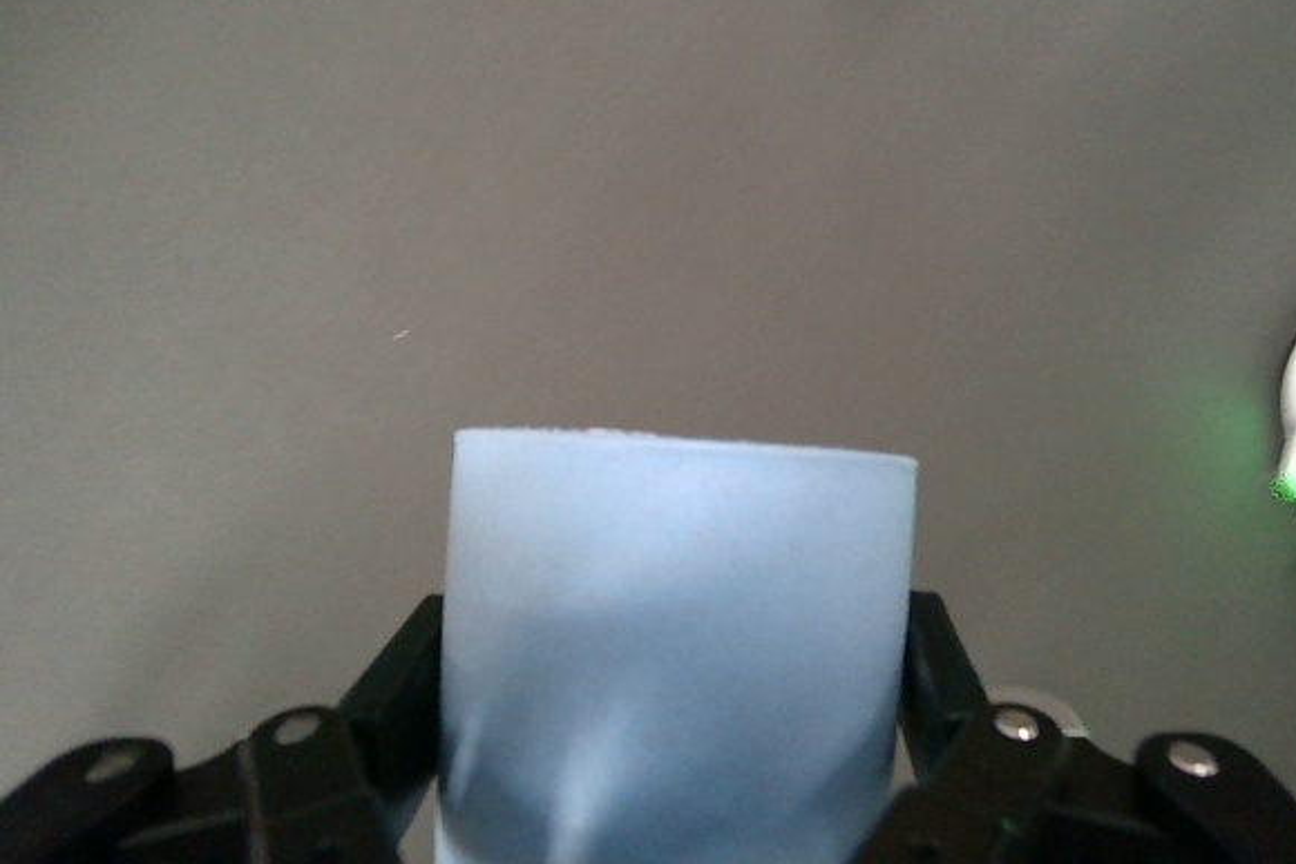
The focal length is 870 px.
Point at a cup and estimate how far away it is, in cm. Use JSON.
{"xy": [673, 619], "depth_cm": 10.8}
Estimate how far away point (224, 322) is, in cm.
51.1
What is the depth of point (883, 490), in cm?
12.3
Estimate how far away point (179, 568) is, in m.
0.546
